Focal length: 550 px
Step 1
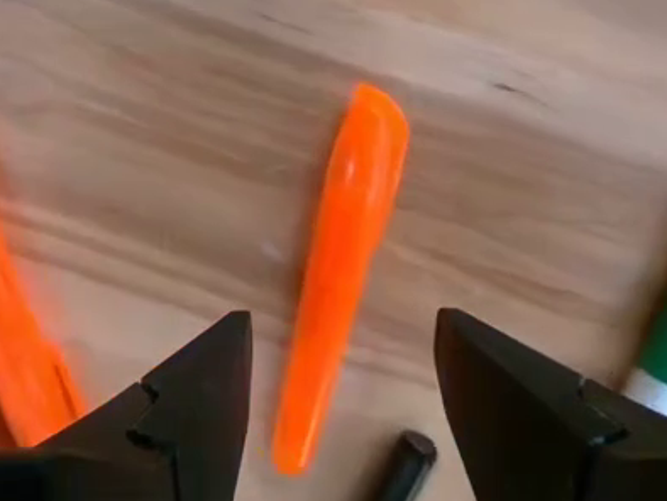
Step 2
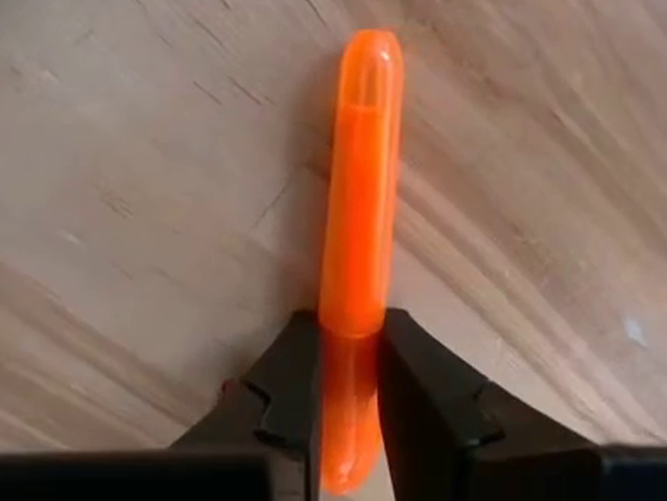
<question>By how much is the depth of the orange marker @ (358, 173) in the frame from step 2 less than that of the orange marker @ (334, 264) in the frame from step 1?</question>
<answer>1.3 in.</answer>
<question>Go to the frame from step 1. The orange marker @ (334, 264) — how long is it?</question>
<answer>3.7 in.</answer>
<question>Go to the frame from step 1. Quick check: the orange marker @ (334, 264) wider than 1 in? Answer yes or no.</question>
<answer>No.</answer>
